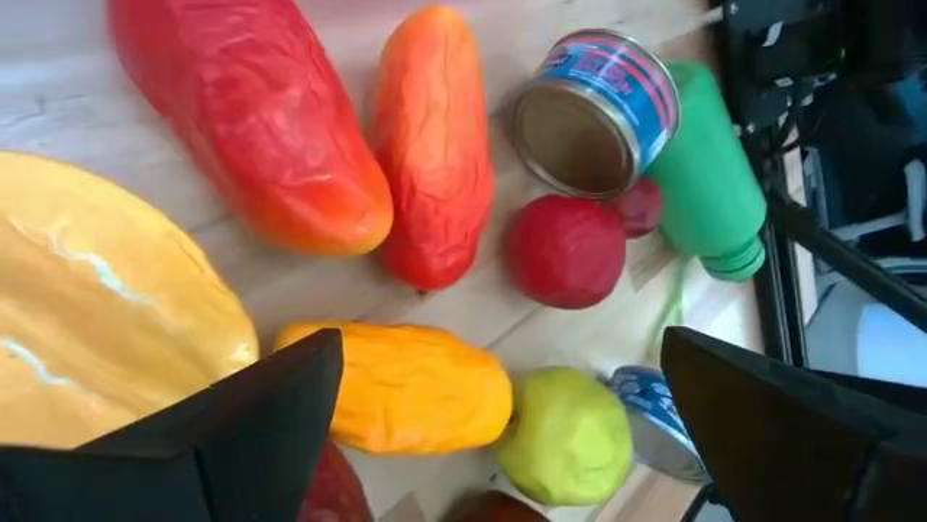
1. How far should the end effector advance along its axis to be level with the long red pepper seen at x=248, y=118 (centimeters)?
Estimated 5.6 centimeters.
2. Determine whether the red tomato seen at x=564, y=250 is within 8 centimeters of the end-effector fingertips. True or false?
False
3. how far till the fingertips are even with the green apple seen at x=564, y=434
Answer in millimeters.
Approx. 94 millimeters.
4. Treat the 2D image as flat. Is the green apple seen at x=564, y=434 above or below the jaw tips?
In the 2D image, the green apple seen at x=564, y=434 is below the jaw tips.
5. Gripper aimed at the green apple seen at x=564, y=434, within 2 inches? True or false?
False
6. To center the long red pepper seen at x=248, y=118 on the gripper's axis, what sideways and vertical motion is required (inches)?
It's 3.1 inches left and 1.9 inches up in the gripper's frame.
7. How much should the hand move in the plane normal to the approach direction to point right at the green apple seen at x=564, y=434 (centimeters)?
In the gripper's own frame, pointing the fingers straight at the green apple seen at x=564, y=434 calls for a shift of 3.8 centimeters right and 10.3 centimeters down.
